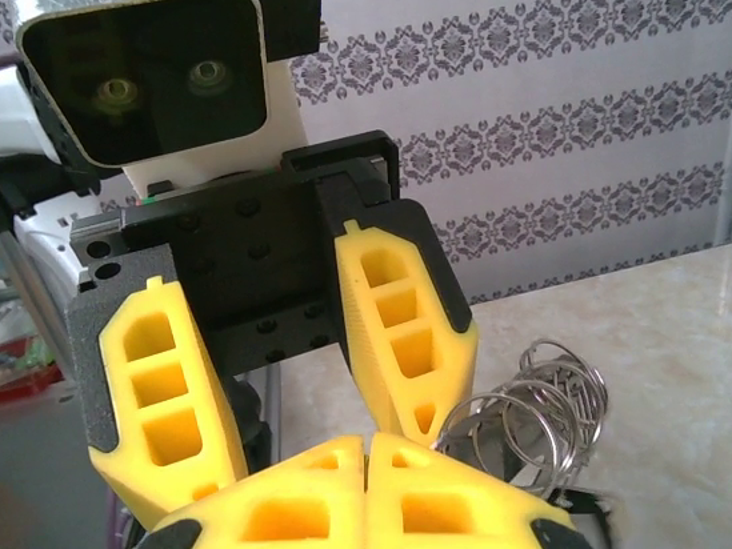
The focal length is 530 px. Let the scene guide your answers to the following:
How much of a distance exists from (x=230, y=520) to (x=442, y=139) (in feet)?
2.240

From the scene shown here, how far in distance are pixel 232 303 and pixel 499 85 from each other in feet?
2.032

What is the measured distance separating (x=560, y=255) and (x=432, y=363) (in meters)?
0.742

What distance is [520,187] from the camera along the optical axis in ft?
2.463

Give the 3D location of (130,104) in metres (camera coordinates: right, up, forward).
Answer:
(-0.049, 0.035, 0.108)

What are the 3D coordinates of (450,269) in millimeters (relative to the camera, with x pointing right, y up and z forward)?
(21, 1, 132)

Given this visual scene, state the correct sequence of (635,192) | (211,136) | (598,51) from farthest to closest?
1. (635,192)
2. (598,51)
3. (211,136)

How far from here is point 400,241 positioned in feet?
0.444

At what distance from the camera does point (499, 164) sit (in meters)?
0.731

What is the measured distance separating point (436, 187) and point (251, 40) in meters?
0.644

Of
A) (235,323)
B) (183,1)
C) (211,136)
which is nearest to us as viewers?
(183,1)

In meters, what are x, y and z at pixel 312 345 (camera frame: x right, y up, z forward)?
(-0.018, -0.024, 0.178)

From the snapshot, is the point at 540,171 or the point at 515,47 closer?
the point at 515,47

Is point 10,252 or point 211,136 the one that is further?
point 10,252

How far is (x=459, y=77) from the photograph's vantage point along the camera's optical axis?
26.37 inches

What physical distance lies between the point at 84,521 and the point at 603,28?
828 millimetres

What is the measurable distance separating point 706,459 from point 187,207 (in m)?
0.503

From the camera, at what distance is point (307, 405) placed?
2.019ft

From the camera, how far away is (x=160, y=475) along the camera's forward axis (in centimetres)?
10.2

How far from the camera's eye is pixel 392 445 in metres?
0.084

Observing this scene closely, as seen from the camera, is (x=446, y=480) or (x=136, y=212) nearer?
(x=446, y=480)

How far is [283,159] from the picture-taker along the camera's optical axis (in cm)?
16.2

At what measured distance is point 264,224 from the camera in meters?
0.149
